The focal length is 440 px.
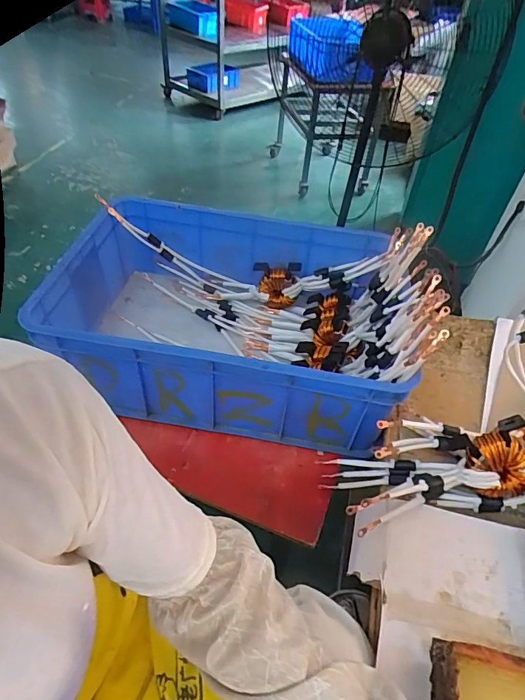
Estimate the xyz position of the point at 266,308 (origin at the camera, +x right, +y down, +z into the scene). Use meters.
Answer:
(0.009, -0.090, 0.960)

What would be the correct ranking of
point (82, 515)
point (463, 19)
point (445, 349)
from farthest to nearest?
point (463, 19) > point (445, 349) > point (82, 515)

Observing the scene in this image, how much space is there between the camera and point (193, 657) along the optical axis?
363mm

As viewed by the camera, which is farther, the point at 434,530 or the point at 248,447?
the point at 248,447

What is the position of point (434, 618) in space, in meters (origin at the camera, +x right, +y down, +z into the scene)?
(0.204, 0.319, 0.518)

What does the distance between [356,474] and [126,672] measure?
39.8 centimetres

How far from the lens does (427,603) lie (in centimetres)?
53.0

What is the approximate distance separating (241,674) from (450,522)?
1.253 ft

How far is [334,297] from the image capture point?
876mm

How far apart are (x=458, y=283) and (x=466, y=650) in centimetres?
169.6

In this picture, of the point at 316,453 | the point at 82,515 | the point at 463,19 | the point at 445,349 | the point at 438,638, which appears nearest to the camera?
the point at 82,515

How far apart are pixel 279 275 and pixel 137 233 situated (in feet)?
1.040

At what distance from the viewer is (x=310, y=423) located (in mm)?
730

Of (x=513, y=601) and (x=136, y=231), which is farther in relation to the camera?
(x=136, y=231)

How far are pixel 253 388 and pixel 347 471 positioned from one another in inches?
7.79

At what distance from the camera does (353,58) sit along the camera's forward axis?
1.518m

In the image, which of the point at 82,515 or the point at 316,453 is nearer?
the point at 82,515

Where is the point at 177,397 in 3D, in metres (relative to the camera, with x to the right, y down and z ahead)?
(-0.142, 0.080, 0.730)

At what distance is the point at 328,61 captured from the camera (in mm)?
1678

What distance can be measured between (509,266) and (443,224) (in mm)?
393

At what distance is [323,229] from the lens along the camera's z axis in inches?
34.92

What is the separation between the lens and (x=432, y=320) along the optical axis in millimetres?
621

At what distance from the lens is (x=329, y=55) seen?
1623 mm
